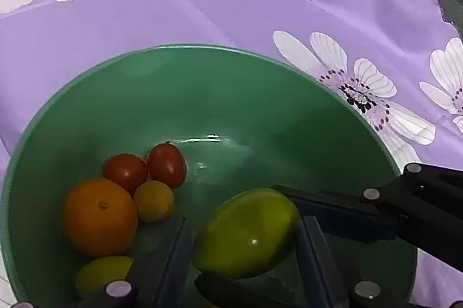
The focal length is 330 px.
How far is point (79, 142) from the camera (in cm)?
17.2
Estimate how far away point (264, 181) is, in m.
0.240
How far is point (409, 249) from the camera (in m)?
0.148
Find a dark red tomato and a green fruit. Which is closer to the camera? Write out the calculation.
Dark red tomato: pixel (166, 163), depth ≈ 20.8 cm
Green fruit: pixel (245, 237), depth ≈ 11.3 cm
Depths: 11.3 < 20.8
Closer: green fruit
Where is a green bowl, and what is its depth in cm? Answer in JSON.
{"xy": [247, 122], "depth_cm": 23.9}
